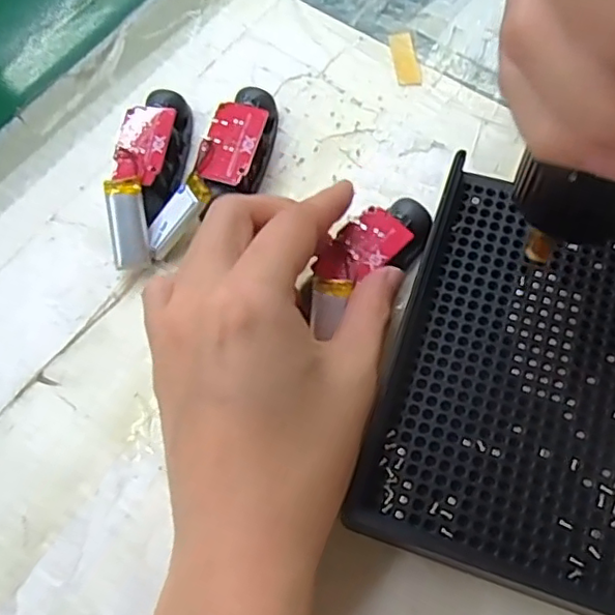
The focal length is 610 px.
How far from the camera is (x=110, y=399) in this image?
224mm

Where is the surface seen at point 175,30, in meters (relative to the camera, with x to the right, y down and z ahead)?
(-0.062, -0.131, 0.290)

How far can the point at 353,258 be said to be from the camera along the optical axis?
8.72 inches

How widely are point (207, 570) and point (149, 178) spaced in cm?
14.7

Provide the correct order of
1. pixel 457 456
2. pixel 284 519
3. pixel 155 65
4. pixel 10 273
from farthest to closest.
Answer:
pixel 155 65 > pixel 10 273 > pixel 457 456 > pixel 284 519

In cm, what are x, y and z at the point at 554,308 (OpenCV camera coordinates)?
(8.5, 0.0, 21.2)

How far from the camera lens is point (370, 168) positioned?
25.8 cm

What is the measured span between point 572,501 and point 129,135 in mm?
207

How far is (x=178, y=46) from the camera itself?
0.287 m

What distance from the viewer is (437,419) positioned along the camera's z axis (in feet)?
0.656

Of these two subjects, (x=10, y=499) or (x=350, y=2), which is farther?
(x=350, y=2)

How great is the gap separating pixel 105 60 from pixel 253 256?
0.167 metres

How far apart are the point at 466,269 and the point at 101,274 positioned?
142 millimetres

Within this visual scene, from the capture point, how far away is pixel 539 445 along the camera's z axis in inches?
7.64

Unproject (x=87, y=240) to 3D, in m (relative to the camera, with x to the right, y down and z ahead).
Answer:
(-0.090, -0.027, 0.252)

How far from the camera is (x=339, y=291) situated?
8.37 inches

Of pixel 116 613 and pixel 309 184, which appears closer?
pixel 116 613

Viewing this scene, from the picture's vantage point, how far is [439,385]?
204 millimetres

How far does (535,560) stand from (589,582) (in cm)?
1.6

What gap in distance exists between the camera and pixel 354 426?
0.176m

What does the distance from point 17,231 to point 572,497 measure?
0.229 meters

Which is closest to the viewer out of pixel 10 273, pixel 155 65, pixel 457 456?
pixel 457 456

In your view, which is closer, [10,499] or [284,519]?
[284,519]
